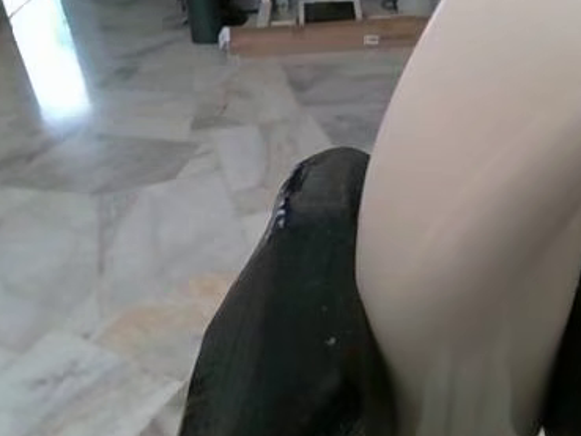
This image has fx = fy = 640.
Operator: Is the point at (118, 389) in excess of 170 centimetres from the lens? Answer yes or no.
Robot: no
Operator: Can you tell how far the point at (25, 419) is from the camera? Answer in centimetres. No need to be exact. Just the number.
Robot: 104
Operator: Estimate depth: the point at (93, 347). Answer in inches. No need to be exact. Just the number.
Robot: 45
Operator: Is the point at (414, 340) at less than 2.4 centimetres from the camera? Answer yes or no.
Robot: no
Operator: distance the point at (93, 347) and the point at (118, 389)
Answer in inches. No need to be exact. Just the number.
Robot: 5
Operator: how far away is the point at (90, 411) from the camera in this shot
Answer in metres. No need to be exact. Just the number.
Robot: 1.04
